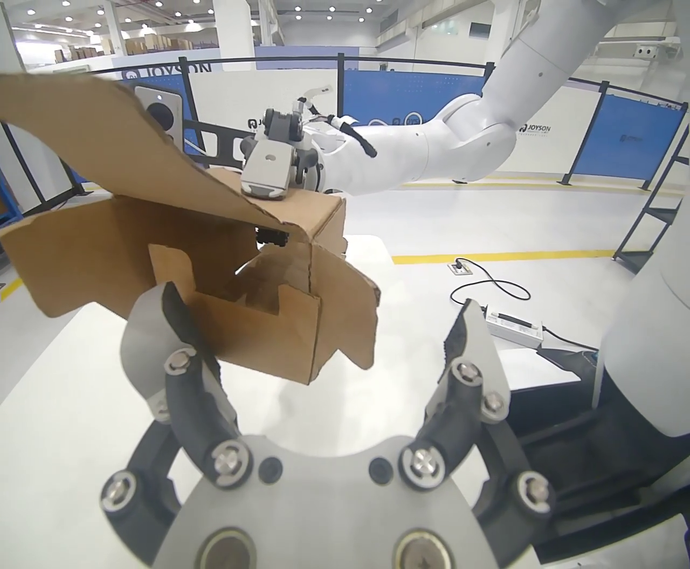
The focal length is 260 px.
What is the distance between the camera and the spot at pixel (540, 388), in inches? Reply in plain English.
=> The depth of the spot at pixel (540, 388) is 23 inches.
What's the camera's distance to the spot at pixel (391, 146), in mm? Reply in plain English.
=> The spot at pixel (391, 146) lies at roughly 339 millimeters from the camera.
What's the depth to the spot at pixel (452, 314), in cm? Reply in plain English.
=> The estimated depth of the spot at pixel (452, 314) from the camera is 132 centimeters.
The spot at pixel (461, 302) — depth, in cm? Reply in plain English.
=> In camera coordinates, the spot at pixel (461, 302) has a depth of 140 centimeters.
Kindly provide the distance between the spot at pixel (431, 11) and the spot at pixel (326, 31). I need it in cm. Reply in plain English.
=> The distance separating the spot at pixel (431, 11) and the spot at pixel (326, 31) is roughly 215 centimeters.
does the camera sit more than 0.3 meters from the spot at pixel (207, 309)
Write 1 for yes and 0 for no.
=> 0
